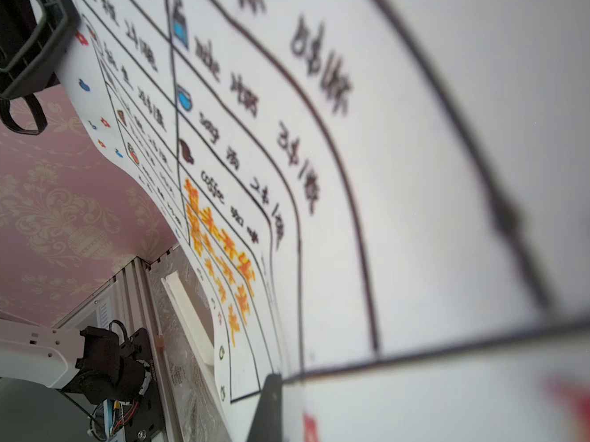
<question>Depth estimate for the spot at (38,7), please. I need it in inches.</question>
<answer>~4.9 in</answer>
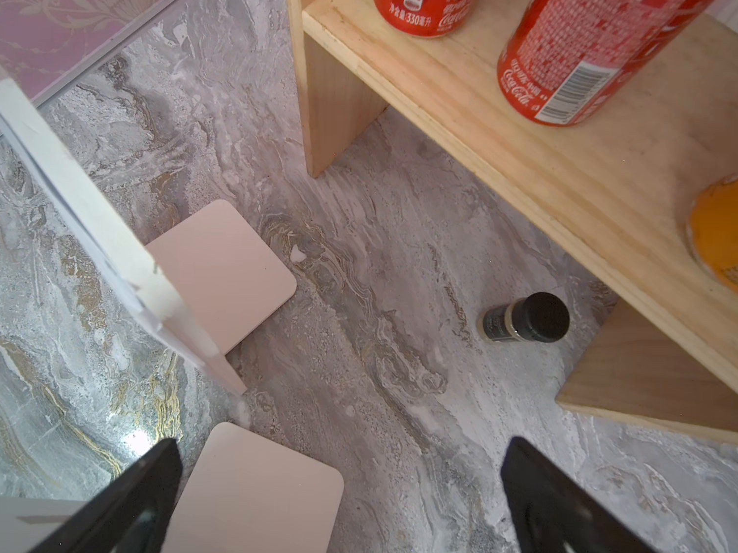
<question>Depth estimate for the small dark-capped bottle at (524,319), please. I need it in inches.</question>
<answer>~12.1 in</answer>
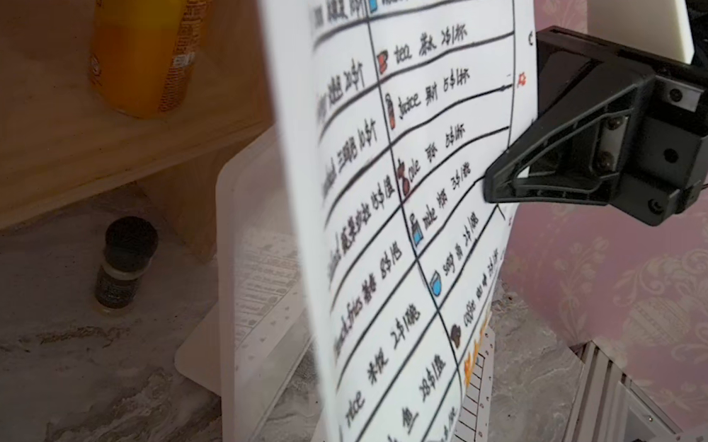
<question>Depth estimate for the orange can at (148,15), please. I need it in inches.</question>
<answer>~11.4 in</answer>
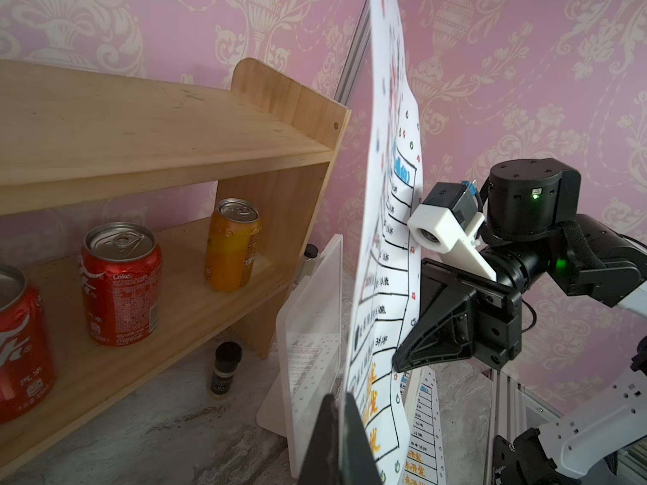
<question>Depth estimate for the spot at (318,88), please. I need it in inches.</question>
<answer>~28.6 in</answer>
